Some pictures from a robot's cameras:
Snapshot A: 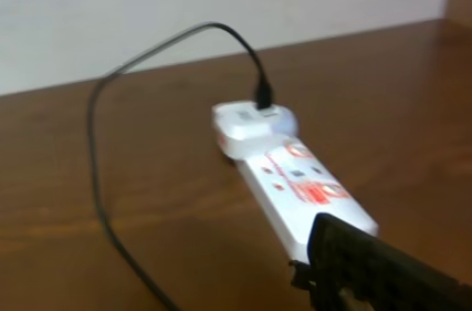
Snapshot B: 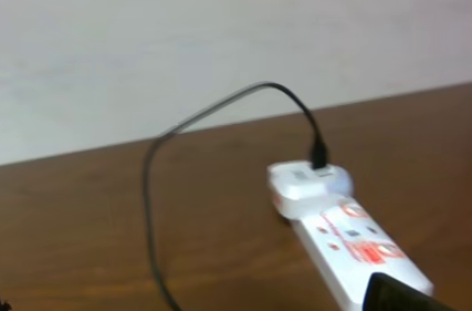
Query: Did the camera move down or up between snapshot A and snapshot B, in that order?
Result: up
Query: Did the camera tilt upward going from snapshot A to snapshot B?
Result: yes
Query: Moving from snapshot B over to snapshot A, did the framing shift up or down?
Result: down
